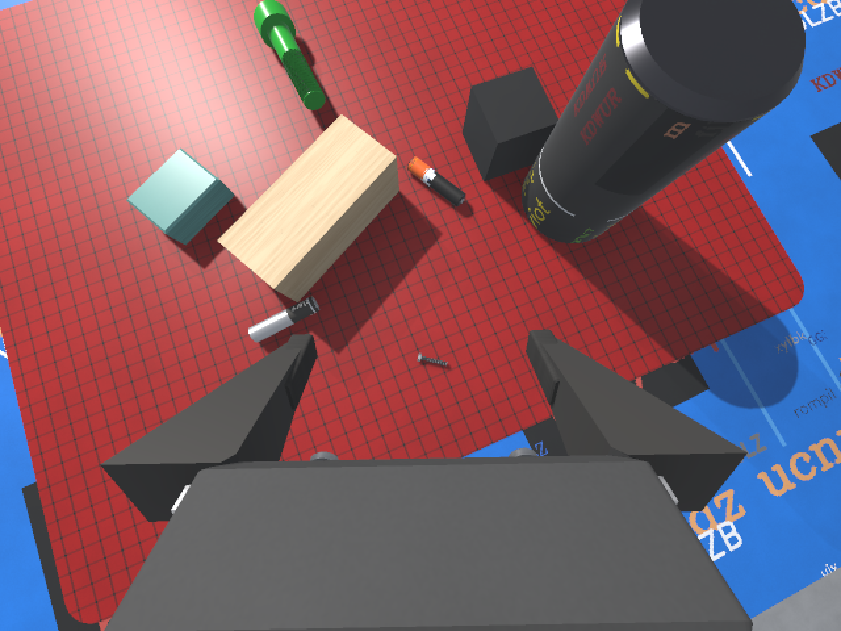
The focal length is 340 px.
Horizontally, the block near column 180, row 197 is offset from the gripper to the left.
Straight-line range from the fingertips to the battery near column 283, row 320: 5.1 inches.
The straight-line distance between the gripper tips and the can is 4.6 inches.
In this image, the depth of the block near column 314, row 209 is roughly 7.6 inches.
